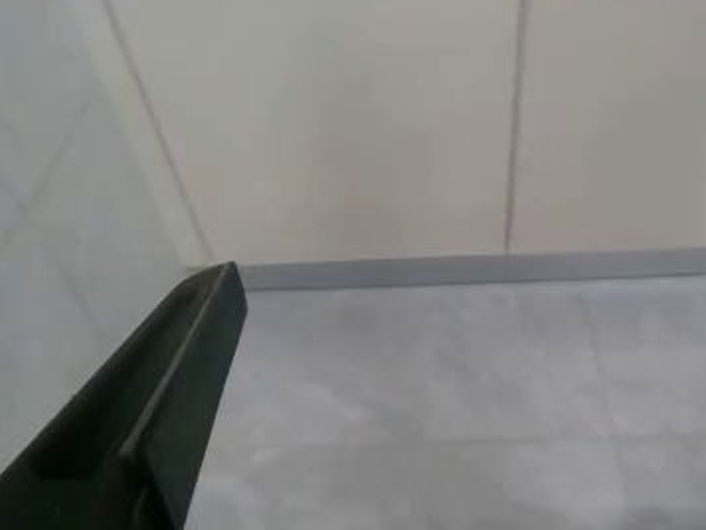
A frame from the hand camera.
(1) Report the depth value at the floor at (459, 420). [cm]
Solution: ~79.6 centimetres.
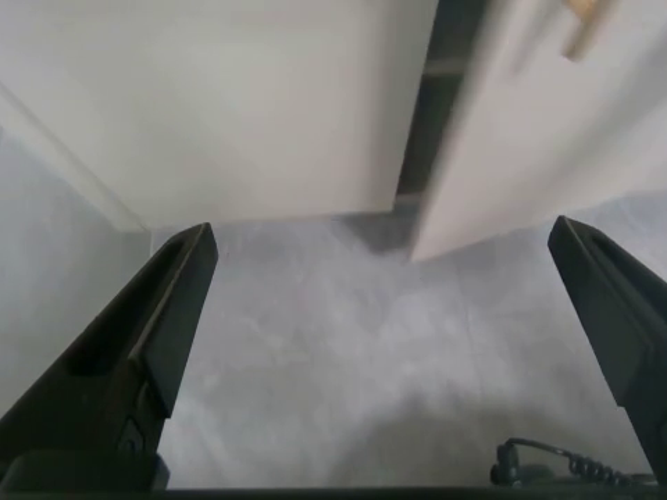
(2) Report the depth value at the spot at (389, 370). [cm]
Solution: ~75.3 centimetres.
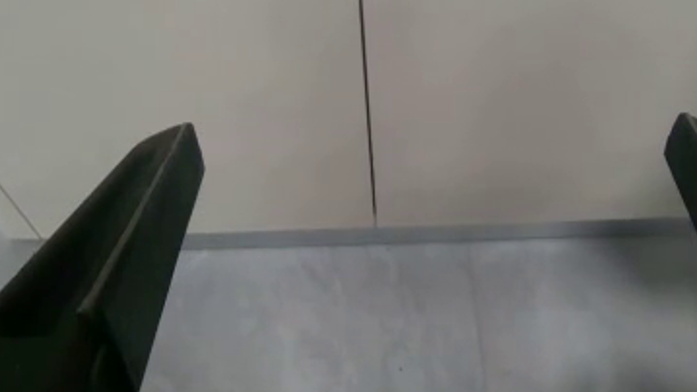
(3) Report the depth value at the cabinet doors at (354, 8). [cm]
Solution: ~49.3 centimetres.
